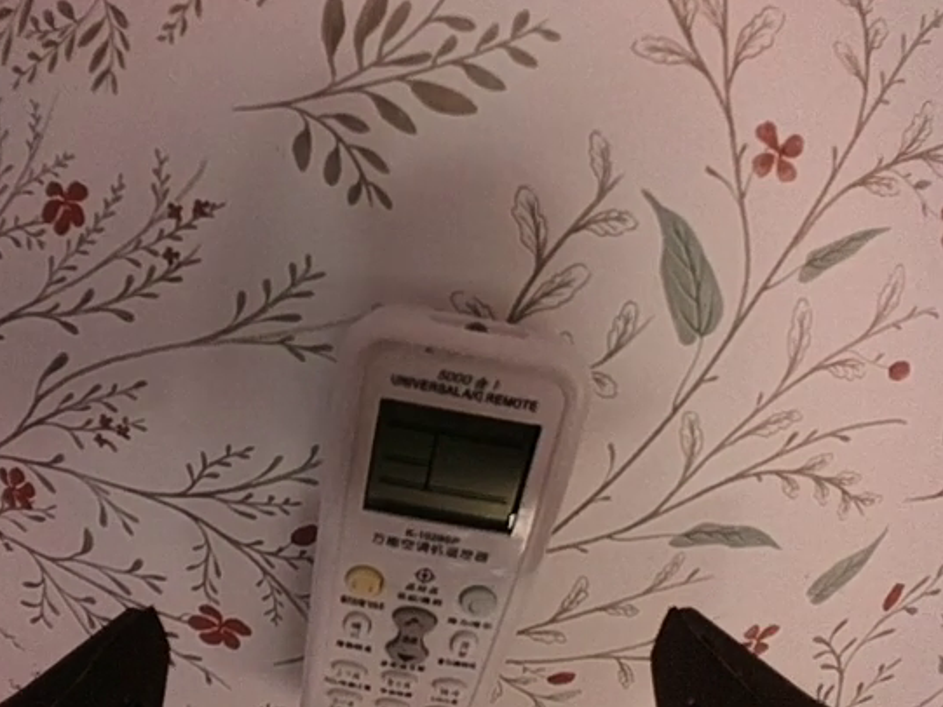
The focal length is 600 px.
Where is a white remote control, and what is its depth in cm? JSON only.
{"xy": [457, 408], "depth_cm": 11.0}
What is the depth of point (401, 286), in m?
0.126
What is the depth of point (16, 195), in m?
0.127
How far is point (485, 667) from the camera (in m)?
0.128
